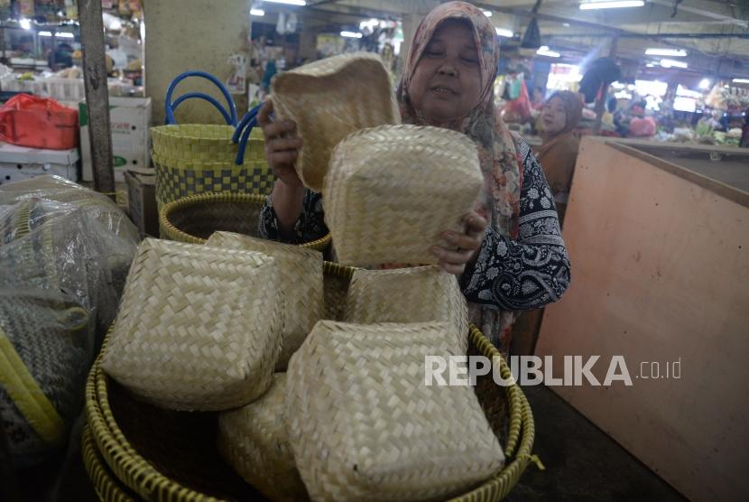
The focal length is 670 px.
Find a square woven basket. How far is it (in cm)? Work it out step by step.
Position in the image: (400, 192)
Opposite edges: (331, 232), (476, 149)
Apparent size = sqrt((476 - 331)^2 + (232 - 149)^2) = 167 px
Physical size: about 23.1 cm
Depth = focal length * physical size / apparent size = 670 * 23.1 / 167 = 92.7 cm
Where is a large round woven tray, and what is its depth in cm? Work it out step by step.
Position in the image: (217, 218)
Opposite edges: (159, 214), (328, 234)
Apparent size = sqrt((328 - 159)^2 + (234 - 214)^2) = 170 px
Physical size: about 35.9 cm
Depth = focal length * physical size / apparent size = 670 * 35.9 / 170 = 141.5 cm
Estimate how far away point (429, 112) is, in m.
1.236
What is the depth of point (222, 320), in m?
0.886
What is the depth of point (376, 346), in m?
0.863
